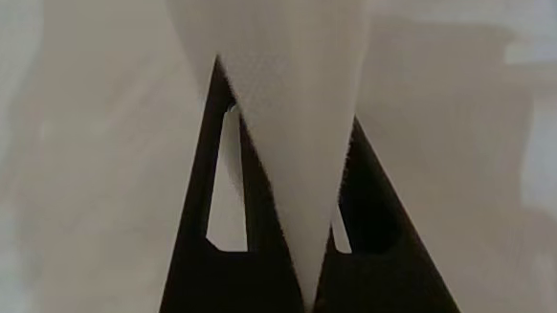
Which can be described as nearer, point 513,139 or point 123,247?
point 513,139

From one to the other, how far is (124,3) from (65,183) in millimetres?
63

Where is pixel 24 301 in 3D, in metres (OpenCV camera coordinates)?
(-0.089, 0.050, 0.215)

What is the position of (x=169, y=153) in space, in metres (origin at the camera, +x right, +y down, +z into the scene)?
(-0.034, -0.001, 0.191)

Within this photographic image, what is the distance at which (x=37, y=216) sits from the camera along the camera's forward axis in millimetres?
207

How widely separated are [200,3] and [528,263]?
4.50 inches

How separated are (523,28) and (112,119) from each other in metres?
0.123

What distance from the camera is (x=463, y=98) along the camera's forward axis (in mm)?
174

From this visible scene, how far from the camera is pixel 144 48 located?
7.28 inches

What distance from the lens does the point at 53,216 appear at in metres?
0.205

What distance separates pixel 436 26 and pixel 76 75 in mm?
109

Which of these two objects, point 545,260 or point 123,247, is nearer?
point 545,260

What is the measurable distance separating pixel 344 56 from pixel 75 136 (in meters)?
0.086

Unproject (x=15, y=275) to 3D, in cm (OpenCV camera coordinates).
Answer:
(-8.7, 3.9, 20.4)

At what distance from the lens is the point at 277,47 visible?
169 millimetres

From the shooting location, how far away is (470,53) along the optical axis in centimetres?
17.3

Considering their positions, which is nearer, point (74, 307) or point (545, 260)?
point (545, 260)

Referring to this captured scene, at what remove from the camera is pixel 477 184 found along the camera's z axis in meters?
0.172

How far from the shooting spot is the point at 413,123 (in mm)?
174

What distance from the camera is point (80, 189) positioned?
7.90 inches
